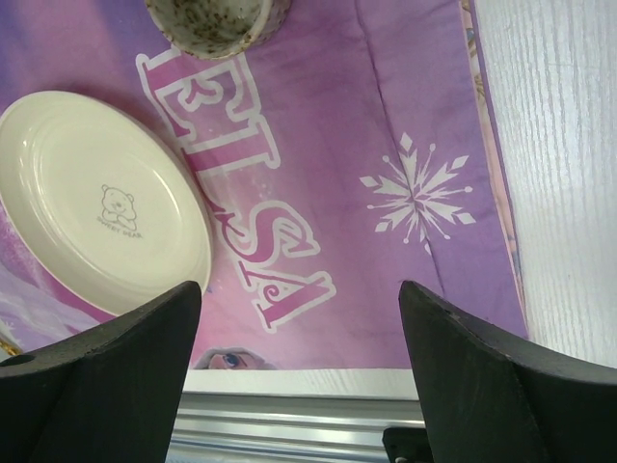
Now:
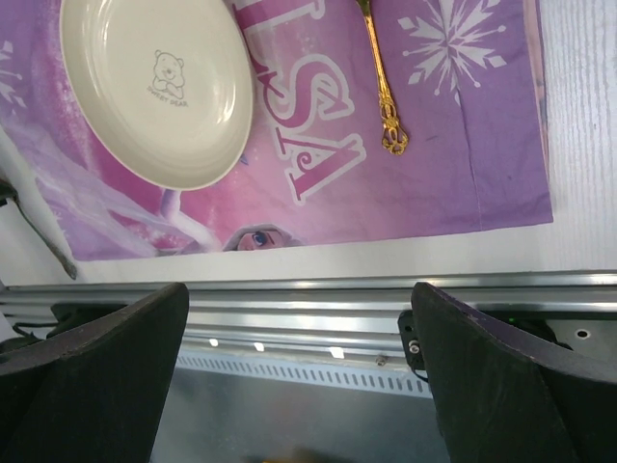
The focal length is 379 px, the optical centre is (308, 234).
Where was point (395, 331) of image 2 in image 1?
[380, 445]
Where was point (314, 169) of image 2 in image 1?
[283, 301]
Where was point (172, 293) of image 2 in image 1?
on the gripper
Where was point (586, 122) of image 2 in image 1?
[560, 272]
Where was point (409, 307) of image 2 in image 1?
[392, 423]
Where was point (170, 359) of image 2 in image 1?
on the gripper
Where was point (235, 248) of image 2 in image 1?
[206, 367]
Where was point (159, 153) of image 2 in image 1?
[115, 279]
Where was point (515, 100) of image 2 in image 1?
[487, 252]
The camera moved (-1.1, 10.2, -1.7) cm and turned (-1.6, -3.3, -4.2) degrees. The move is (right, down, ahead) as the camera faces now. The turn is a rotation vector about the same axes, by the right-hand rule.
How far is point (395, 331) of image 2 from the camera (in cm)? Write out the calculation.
Same point in image 1: (380, 445)
Lens distortion: small
With the camera's turn undone = (380, 445) rotated by (1.6, 3.3, 4.2) degrees = (386, 439)
Disparity in y = 439 − 331 = 108 px
Pixels from centre = 439 − 234 = 205 px
Depth = (focal length × move down − pixels from centre × move ahead) ÷ disparity = (379 × 10.2 − 205 × (-1.7)) ÷ 108 = (3865.8 − (-348.5)) ÷ 108 = 4214.3 ÷ 108 = 39.0 cm
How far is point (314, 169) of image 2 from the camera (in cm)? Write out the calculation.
Same point in image 1: (283, 301)
Lens distortion: small
With the camera's turn undone = (283, 301) rotated by (1.6, 3.3, 4.2) degrees = (300, 289)
Disparity in y = 289 − 169 = 120 px
Pixels from centre = 289 − 234 = 55 px
Depth = (focal length × move down − pixels from centre × move ahead) ÷ disparity = (379 × 10.2 − 55 × (-1.7)) ÷ 120 = (3865.8 − (-93.5)) ÷ 120 = 3959.3 ÷ 120 = 33.0 cm
